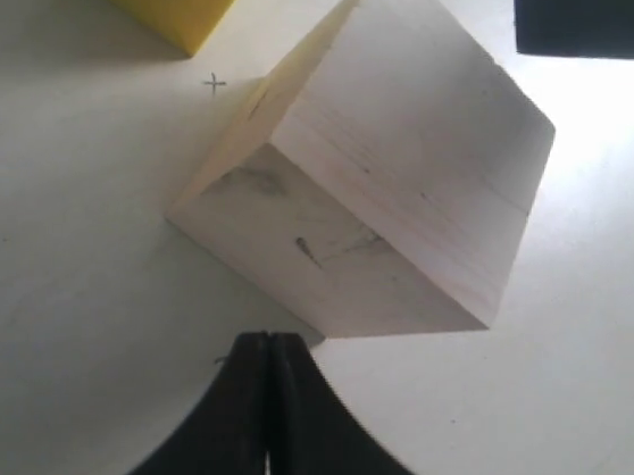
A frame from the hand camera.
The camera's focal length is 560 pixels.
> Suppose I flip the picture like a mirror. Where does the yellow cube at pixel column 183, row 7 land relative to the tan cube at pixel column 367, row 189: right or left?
right
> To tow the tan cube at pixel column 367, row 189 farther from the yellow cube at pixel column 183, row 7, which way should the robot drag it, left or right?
right
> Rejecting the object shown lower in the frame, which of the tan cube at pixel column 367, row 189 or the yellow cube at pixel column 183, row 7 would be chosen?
the yellow cube
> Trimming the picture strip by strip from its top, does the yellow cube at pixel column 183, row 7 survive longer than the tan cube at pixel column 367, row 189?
no
